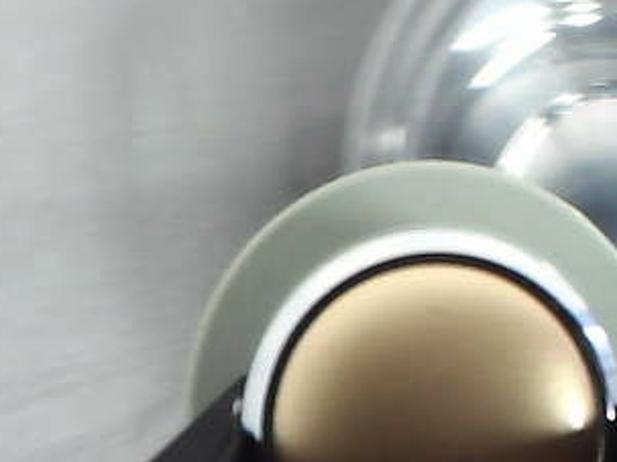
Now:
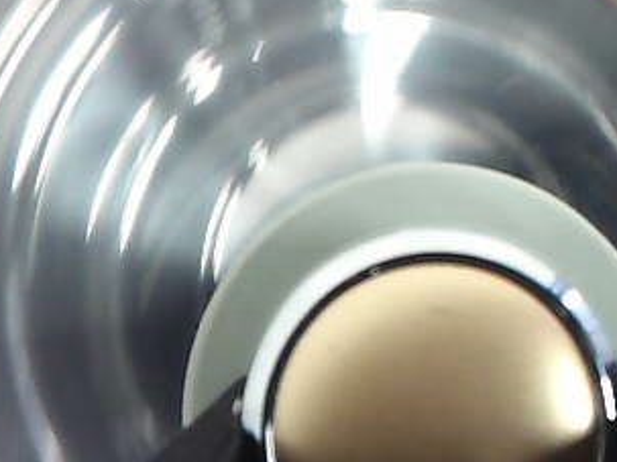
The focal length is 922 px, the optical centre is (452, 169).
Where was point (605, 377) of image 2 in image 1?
moved
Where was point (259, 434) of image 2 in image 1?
moved
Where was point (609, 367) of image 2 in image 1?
moved
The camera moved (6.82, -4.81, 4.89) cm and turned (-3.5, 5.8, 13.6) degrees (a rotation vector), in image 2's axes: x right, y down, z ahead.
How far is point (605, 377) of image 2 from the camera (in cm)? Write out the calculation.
Same point in image 1: it moved, so can't triangulate
Depth by eye: about 11.1 cm
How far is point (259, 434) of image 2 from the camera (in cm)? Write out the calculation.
Same point in image 1: it moved, so can't triangulate
Depth by eye: about 10.5 cm
